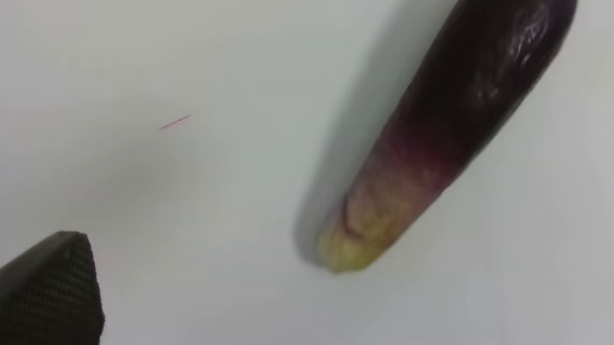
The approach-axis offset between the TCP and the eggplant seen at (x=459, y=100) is 132 millimetres.
